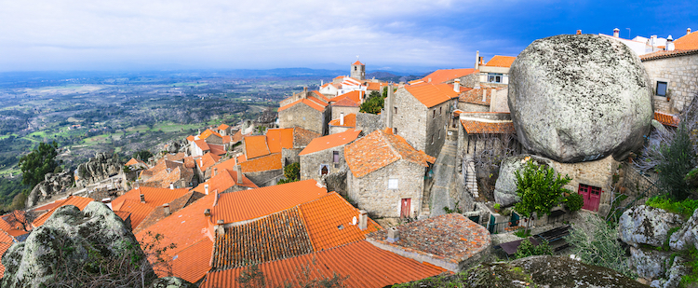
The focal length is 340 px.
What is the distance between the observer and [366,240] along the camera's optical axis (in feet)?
44.6

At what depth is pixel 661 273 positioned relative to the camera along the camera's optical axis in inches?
312

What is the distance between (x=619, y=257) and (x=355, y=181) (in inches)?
454

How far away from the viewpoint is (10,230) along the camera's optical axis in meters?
22.3

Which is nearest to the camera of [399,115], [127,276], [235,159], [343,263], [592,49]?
[127,276]

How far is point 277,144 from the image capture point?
36250 millimetres

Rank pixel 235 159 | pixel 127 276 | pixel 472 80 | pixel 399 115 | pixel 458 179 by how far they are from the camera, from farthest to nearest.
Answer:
pixel 472 80, pixel 235 159, pixel 399 115, pixel 458 179, pixel 127 276

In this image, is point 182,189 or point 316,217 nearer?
point 316,217

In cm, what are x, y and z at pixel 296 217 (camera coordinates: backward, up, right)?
(-1581, -341, -244)

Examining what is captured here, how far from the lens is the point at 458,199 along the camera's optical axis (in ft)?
65.5

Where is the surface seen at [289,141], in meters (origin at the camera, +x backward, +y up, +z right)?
(-36.75, 0.30, -6.37)

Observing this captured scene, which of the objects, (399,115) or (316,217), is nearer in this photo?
(316,217)

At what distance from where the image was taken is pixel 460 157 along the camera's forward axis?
22.0 m

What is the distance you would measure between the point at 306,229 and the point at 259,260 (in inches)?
109

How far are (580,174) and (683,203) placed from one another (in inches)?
315

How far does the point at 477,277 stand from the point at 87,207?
5829 mm

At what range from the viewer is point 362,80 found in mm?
77312

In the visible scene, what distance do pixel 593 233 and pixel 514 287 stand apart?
10848mm

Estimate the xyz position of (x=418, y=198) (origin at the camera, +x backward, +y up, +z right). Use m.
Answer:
(-18.64, -2.95, 3.79)

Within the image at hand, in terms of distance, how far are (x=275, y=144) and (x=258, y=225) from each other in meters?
21.3

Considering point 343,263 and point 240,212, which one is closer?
point 343,263

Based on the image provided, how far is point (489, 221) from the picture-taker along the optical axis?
15703mm

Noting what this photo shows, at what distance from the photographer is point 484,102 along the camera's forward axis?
29.8m
